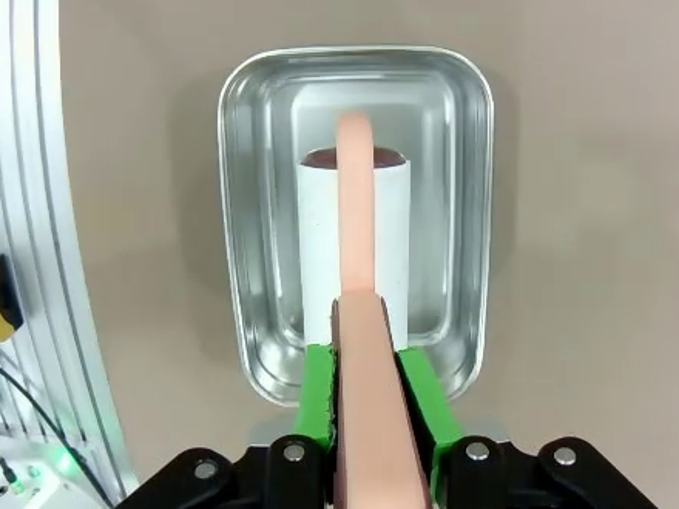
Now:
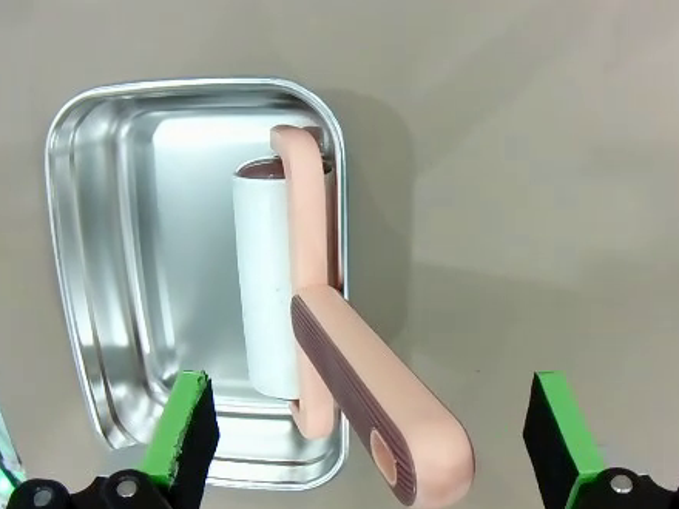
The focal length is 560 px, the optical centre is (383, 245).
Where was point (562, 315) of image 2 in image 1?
[640, 252]
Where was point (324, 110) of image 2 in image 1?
[482, 75]
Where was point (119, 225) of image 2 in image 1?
[260, 181]
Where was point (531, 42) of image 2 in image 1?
[616, 26]
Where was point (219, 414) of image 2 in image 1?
[347, 354]
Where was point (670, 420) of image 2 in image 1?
out of view
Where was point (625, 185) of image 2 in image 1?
out of view
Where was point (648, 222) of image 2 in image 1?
out of view
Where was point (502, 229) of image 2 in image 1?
[594, 179]
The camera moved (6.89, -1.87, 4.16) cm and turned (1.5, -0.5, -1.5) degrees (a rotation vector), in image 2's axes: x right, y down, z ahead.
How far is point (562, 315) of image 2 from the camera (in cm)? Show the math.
In image 1: (640, 252)
Lens distortion: too large to triangulate
Estimated depth ~ 27.8 cm
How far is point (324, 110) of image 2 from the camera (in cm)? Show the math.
In image 1: (482, 75)
Lens distortion: too large to triangulate
Estimated depth ~ 19.7 cm
